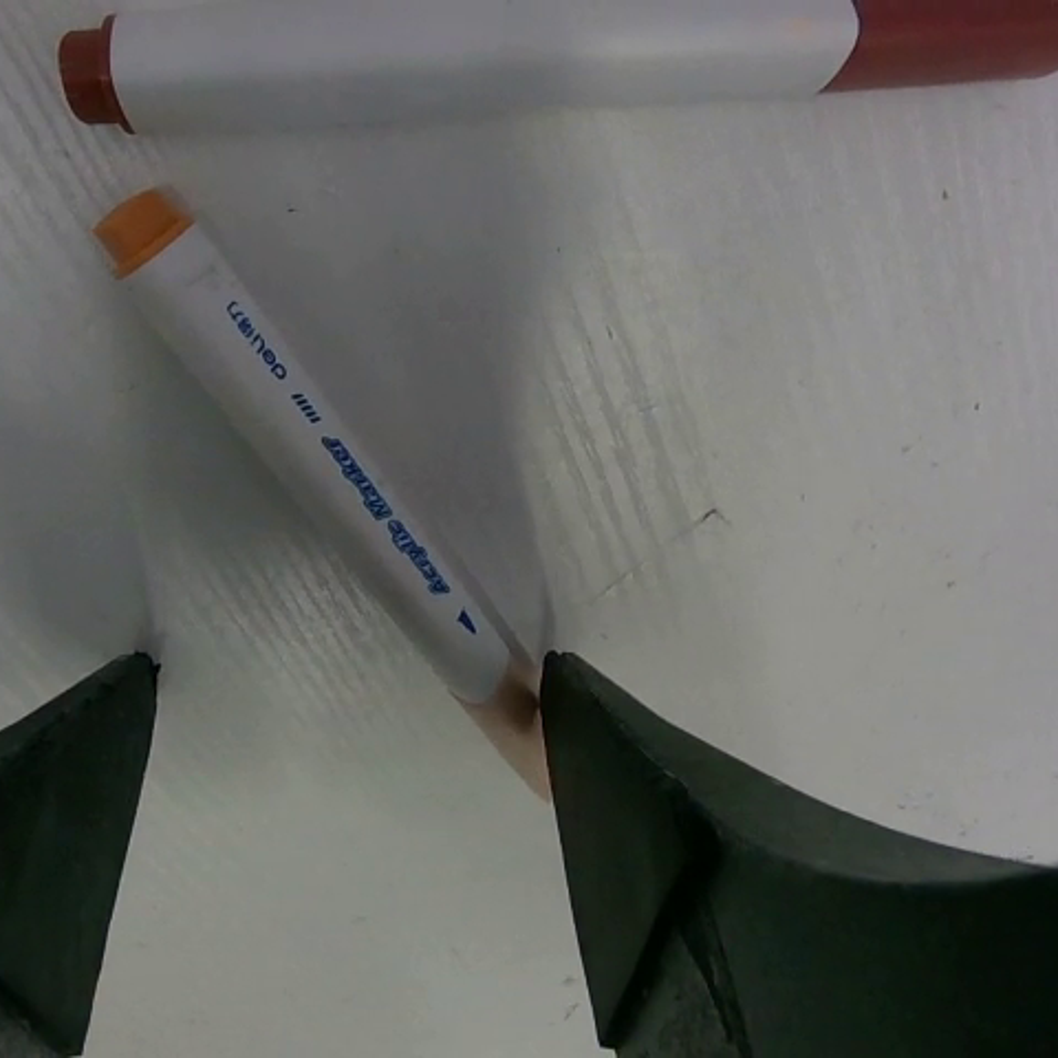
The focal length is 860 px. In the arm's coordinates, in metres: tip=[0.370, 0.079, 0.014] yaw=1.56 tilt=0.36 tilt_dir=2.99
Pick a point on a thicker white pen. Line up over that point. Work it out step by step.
Thicker white pen: pixel (481, 45)
Spot straight below the gripper: (358, 667)
Gap right in the picture ~ 0.017 m
Gap up in the picture ~ 0.095 m
Picture right, in the arm's axes = (cos(yaw), sin(yaw)) = (cos(1.56), sin(1.56)) = (0.011, 1.000)
Picture up, in the arm's axes = (-sin(yaw), cos(yaw)) = (-1.000, 0.011)
Move = gap right * picture right + gap up * picture up = 0.017 * (0.011, 1.000) + 0.095 * (-1.000, 0.011) = (-0.095, 0.018) m
New position = tip + move = (0.370, 0.079) + (-0.095, 0.018) = (0.275, 0.097) m
Distance to move = sqrt((-0.095)**2 + 0.018**2) = 0.097 m
Lined up before the move (within 0.02 m)? 0.097 >= 0.02, so no
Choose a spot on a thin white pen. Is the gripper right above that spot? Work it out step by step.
Thin white pen: pixel (327, 452)
Spot straight below the gripper: (358, 667)
Gap right in the picture ~ -0.003 m
Gap up in the picture ~ 0.043 m
Picture right, in the arm's axes = (cos(yaw), sin(yaw)) = (cos(1.56), sin(1.56)) = (0.011, 1.000)
Picture up, in the arm's axes = (-sin(yaw), cos(yaw)) = (-1.000, 0.011)
Move = gap right * picture right + gap up * picture up = -0.003 * (0.011, 1.000) + 0.043 * (-1.000, 0.011) = (-0.043, -0.003) m
New position = tip + move = (0.370, 0.079) + (-0.043, -0.003) = (0.327, 0.076) m
Distance to move = sqrt((-0.043)**2 + (-0.003)**2) = 0.043 m
Lined up (within 0.02 m)? 0.043 >= 0.02, so no
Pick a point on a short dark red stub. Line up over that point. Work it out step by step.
Short dark red stub: pixel (87, 71)
Spot straight below the gripper: (358, 667)
Gap right in the picture ~ -0.030 m
Gap up in the picture ~ 0.092 m
Picture right, in the arm's axes = (cos(yaw), sin(yaw)) = (cos(1.56), sin(1.56)) = (0.011, 1.000)
Picture up, in the arm's axes = (-sin(yaw), cos(yaw)) = (-1.000, 0.011)
Move = gap right * picture right + gap up * picture up = -0.030 * (0.011, 1.000) + 0.092 * (-1.000, 0.011) = (-0.092, -0.029) m
New position = tip + move = (0.370, 0.079) + (-0.092, -0.029) = (0.278, 0.050) m
Distance to move = sqrt((-0.092)**2 + (-0.029)**2) = 0.096 m
Lined up before the move (within 0.02 m)? 0.096 >= 0.02, so no
